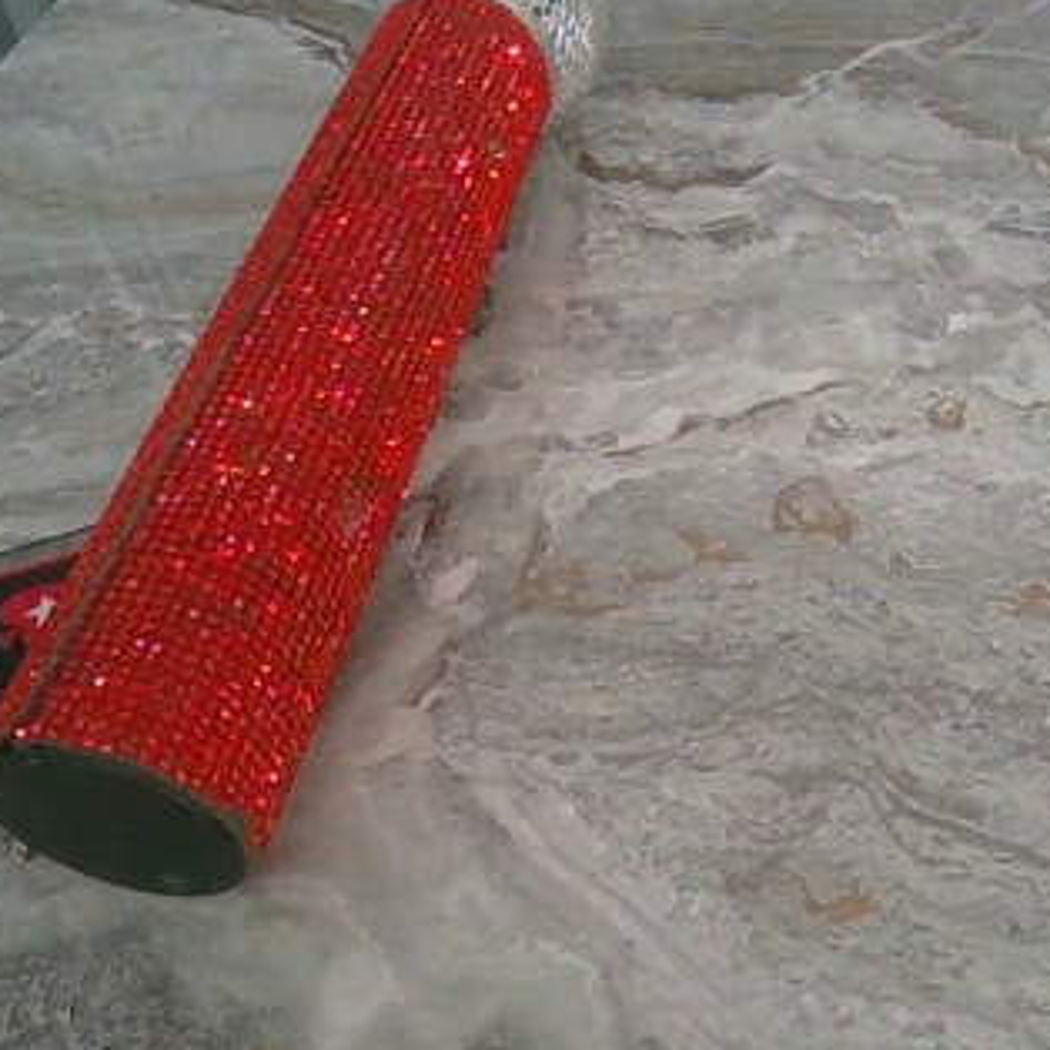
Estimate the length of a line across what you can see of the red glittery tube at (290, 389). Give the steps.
Actual size ≈ 3.7 cm
Endpoints: (198, 343), (420, 454)
Size in pixels = √((420 − 198)² + (454 − 343)²) = 248 px
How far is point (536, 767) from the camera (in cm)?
19.4
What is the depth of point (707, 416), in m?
0.241
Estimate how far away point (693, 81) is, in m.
0.319
